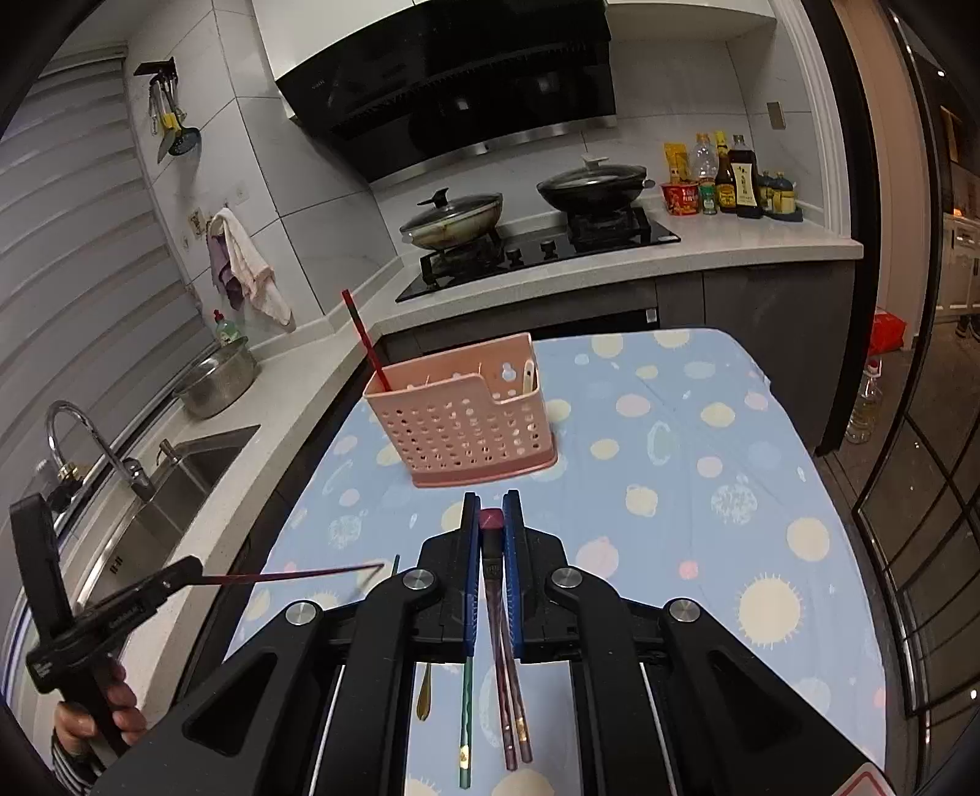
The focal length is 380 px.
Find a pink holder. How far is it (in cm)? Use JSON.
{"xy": [457, 418], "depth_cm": 39.6}
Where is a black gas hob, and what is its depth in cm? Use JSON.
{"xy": [491, 255], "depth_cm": 102.6}
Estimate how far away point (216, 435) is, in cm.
68.6
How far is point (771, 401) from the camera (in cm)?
39.7
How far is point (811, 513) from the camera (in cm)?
26.6
